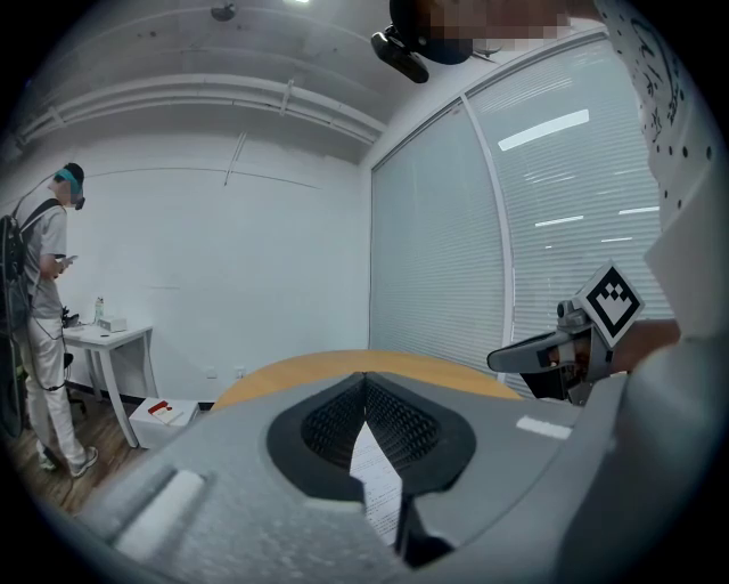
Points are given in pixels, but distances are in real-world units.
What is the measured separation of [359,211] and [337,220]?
10.82 inches

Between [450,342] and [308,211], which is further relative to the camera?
[308,211]

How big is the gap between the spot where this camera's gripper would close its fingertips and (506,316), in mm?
795

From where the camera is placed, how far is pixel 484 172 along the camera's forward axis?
0.701m

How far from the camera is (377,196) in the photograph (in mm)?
1538

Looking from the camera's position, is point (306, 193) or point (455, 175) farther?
point (306, 193)

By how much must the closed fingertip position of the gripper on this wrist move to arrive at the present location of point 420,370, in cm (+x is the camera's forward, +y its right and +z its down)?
(61.3, 24.9, 31.4)

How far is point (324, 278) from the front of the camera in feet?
5.437

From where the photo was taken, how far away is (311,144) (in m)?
1.602

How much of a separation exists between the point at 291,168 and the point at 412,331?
1933 mm

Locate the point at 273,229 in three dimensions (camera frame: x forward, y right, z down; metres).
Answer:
(1.416, -0.827, -0.548)

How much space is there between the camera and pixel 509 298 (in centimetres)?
61.3

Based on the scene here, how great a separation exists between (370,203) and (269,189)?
100.5cm

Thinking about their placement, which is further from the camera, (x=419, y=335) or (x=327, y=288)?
(x=327, y=288)

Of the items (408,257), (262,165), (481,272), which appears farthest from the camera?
(262,165)

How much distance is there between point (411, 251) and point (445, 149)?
0.748 m

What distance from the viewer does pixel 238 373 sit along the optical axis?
1.206 metres

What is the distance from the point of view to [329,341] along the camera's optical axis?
1.657 metres

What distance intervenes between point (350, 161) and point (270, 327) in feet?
6.908

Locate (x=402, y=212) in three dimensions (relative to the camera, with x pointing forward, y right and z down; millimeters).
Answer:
(1250, 294, -598)

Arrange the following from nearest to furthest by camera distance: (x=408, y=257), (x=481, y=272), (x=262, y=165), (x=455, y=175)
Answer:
(x=481, y=272) < (x=455, y=175) < (x=408, y=257) < (x=262, y=165)

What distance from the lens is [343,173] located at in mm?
1805

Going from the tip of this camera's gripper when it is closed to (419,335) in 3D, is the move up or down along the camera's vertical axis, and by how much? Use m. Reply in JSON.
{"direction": "down", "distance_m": 0.246}

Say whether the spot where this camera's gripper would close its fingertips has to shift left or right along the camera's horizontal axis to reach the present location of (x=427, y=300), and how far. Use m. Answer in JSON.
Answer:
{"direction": "right", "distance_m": 0.384}

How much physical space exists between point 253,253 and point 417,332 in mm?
1456

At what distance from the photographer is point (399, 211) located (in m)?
1.282

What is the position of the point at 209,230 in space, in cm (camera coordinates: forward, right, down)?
(111.5, -131.5, -49.7)
